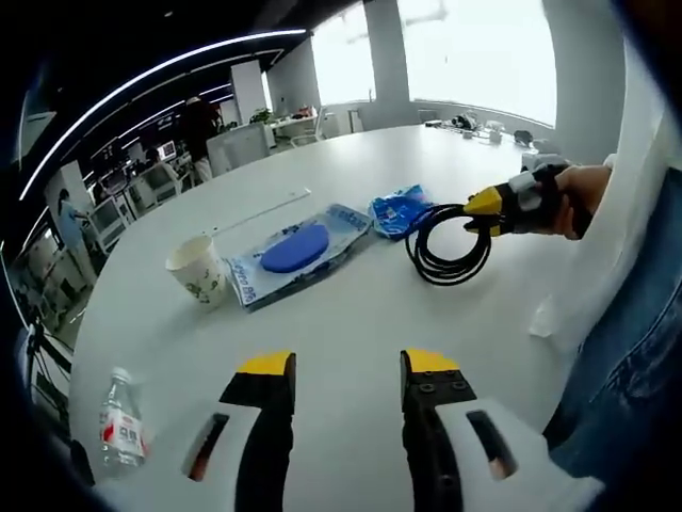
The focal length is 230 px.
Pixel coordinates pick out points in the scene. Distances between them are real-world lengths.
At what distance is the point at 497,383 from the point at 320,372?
0.549 feet

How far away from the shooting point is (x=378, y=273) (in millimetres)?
280

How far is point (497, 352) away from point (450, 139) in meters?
1.004

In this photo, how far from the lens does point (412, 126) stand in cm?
121.5

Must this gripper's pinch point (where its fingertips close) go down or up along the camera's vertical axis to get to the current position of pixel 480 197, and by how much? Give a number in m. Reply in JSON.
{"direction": "up", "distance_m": 0.095}

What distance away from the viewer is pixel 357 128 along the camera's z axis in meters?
2.854

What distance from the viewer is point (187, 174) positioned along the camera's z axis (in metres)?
2.167

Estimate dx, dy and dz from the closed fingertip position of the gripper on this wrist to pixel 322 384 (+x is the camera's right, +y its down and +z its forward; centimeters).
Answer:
(-2.1, 6.8, 5.3)

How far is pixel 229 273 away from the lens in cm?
27.9

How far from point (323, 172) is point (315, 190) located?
0.436ft

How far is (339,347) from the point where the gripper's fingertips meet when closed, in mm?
93

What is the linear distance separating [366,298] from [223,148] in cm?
158.9

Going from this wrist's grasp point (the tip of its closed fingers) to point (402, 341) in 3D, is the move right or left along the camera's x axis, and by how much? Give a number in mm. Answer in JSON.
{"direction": "right", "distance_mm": 55}

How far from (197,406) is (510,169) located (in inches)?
35.73

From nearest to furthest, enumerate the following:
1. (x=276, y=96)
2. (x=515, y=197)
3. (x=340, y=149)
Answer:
(x=515, y=197) → (x=340, y=149) → (x=276, y=96)

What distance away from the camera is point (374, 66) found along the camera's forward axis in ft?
7.383

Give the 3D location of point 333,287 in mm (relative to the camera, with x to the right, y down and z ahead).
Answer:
(-19, 41, 270)

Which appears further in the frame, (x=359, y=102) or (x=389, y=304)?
(x=359, y=102)

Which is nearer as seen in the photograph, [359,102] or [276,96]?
[359,102]

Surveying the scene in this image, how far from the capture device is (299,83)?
12.894 ft

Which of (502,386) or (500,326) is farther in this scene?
(500,326)

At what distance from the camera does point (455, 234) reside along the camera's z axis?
324 millimetres

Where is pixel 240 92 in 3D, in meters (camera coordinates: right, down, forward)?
(-2.700, -3.996, 4.056)

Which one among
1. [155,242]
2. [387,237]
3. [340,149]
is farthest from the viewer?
[340,149]

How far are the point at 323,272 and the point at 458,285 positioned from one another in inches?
6.75

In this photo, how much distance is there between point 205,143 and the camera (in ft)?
6.175

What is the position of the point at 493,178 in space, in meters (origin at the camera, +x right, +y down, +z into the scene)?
(0.391, -0.200, 0.492)
